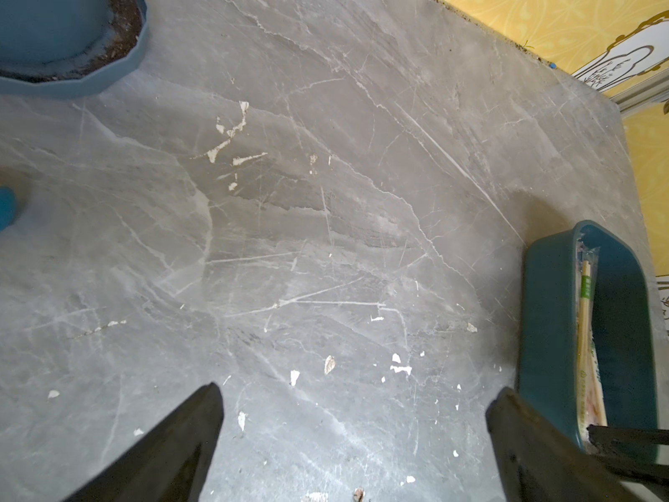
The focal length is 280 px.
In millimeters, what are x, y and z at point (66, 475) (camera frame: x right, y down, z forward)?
(-148, 116, 166)

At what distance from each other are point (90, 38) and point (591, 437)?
48.8cm

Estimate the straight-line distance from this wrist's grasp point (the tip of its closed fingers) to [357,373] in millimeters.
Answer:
150

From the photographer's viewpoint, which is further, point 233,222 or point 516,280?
point 516,280

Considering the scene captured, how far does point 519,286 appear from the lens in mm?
338

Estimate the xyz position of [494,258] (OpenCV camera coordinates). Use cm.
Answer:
(19.5, 0.8, 32.9)

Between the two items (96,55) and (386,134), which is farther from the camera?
(386,134)

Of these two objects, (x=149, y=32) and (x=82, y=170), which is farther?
(x=149, y=32)

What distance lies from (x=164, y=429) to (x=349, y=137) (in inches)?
10.03

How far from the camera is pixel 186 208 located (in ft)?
0.686

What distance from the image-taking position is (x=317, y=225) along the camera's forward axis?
24.6 cm

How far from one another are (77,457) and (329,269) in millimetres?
186

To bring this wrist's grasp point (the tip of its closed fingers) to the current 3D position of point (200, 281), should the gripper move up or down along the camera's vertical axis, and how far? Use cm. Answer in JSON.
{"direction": "up", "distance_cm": 2.8}

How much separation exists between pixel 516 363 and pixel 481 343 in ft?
0.188

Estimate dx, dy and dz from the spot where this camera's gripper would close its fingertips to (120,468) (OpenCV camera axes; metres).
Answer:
(-0.052, -0.004, -0.031)

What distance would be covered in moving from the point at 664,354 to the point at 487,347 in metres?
0.436

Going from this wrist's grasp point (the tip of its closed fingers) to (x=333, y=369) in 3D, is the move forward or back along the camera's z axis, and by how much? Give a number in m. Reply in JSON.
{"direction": "forward", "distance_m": 0.135}

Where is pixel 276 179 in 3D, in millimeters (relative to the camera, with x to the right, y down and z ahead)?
(-48, -57, 239)

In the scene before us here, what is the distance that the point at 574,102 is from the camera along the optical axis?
0.476 m

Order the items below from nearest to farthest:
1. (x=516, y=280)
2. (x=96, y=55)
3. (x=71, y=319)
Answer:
(x=71, y=319), (x=96, y=55), (x=516, y=280)

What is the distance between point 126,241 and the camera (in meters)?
0.193

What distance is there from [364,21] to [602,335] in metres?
0.482

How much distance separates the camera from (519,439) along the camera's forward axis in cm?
7.7

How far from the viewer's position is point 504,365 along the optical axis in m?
0.306

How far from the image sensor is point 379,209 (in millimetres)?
274

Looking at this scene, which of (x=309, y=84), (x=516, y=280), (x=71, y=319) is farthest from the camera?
(x=516, y=280)

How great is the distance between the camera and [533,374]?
0.958ft
